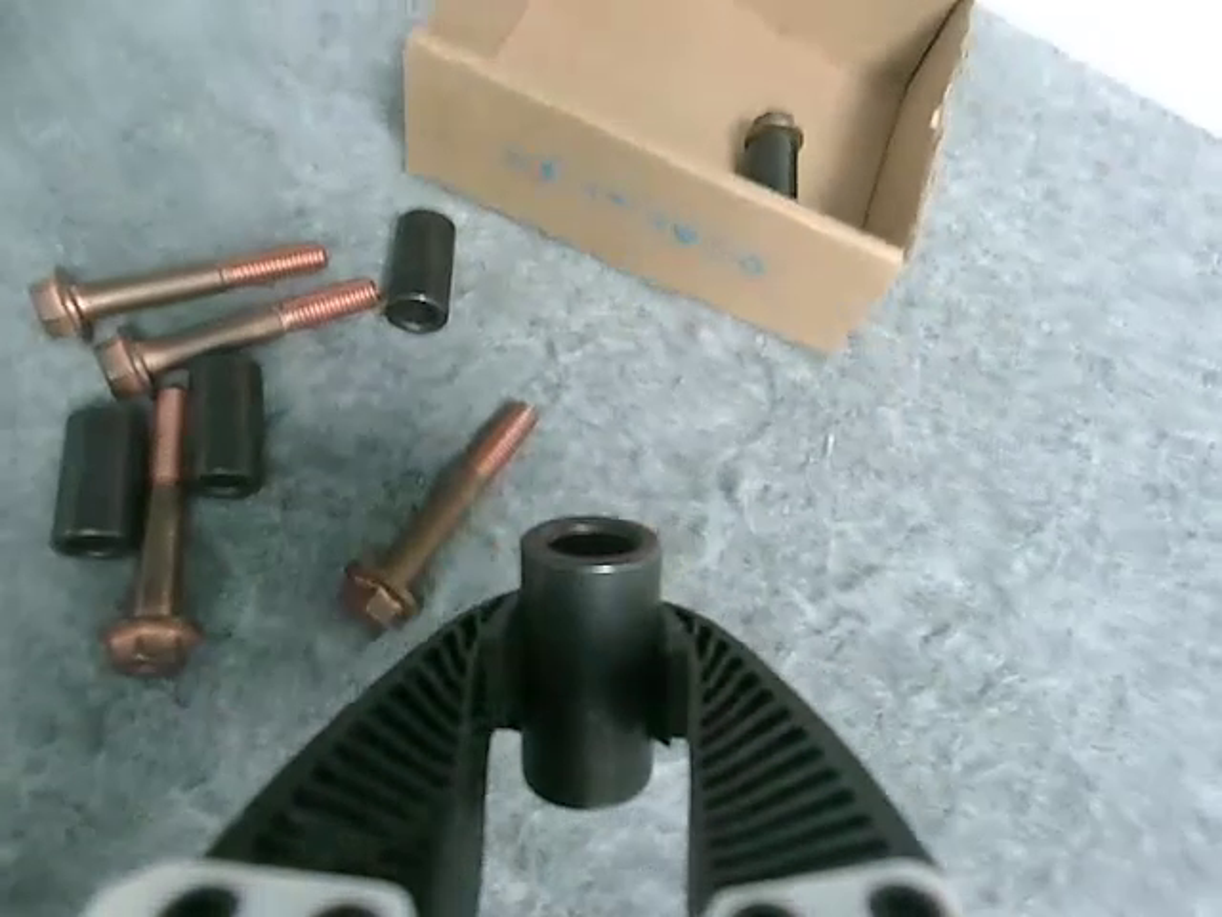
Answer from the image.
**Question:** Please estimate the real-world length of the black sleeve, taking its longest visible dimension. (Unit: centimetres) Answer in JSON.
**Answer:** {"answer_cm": 4.1}

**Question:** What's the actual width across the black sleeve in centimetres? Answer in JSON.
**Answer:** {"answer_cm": 1.9}

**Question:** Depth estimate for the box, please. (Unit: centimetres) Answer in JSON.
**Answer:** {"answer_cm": 24.3}

